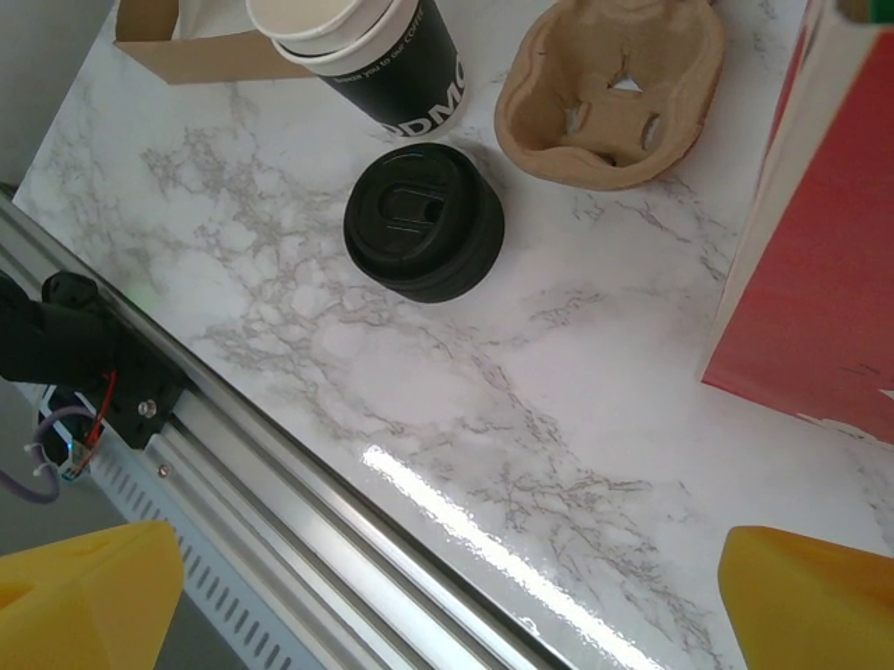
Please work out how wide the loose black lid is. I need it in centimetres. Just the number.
9.4
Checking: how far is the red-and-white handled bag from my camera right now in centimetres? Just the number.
8.6
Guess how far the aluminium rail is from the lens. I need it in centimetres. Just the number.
37.0
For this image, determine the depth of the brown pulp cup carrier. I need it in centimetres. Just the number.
31.8
